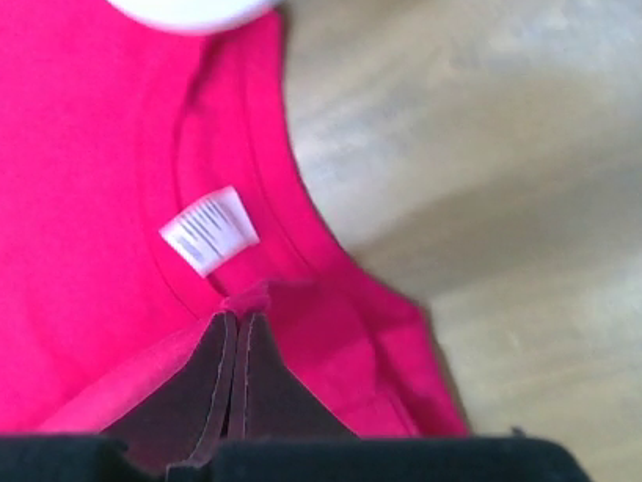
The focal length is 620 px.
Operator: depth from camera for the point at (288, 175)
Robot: It's roughly 25.9 centimeters from the lens.
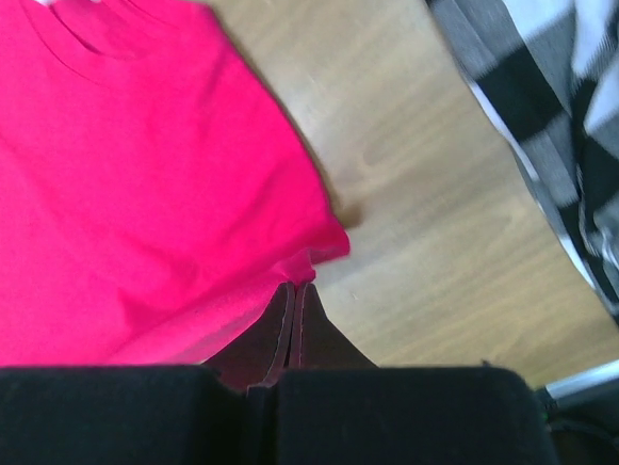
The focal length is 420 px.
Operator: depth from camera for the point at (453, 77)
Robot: It's roughly 22.6 centimeters from the lens.
